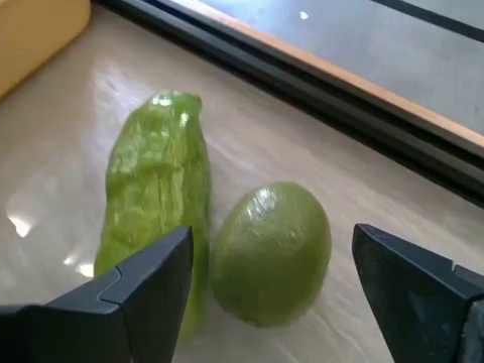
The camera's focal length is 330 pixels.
<question>Suppose a light puff of air blows the small round green lime @ (271, 256) slightly toward the camera's right. Do the small round green lime @ (271, 256) and the green cucumber @ (156, 192) end up closer together or further apart?
a) further apart b) closer together</question>
<answer>a) further apart</answer>
<question>If the small round green lime @ (271, 256) started tipping sideways toward the green cucumber @ (156, 192), which side of the small round green lime @ (271, 256), right or left as the camera sees it, would need a brace?
a) right b) left</question>
<answer>b) left</answer>
